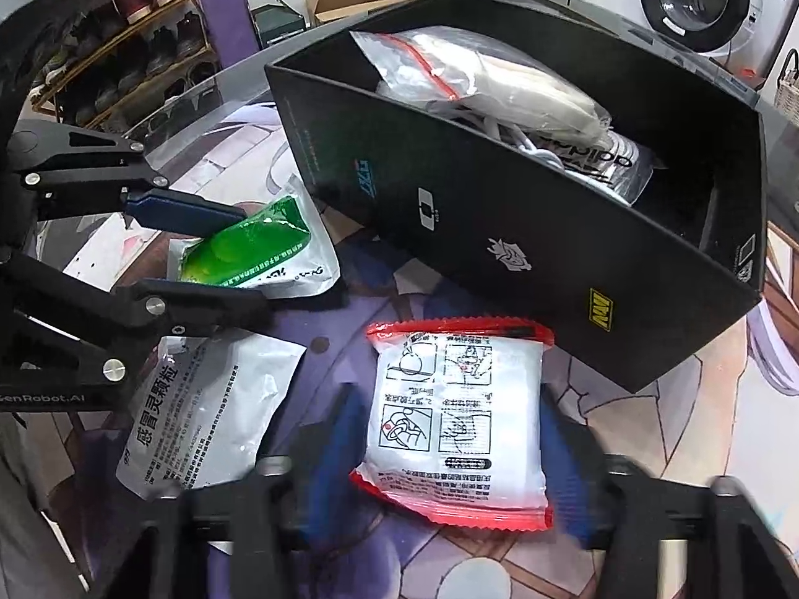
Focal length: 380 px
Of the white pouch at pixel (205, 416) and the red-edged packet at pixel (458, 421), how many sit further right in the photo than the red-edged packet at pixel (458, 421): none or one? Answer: none
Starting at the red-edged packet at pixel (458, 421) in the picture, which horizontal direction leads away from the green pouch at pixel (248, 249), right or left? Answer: right
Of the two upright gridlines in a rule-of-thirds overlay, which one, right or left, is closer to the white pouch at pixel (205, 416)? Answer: left
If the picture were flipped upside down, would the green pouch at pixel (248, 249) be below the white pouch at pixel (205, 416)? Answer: yes
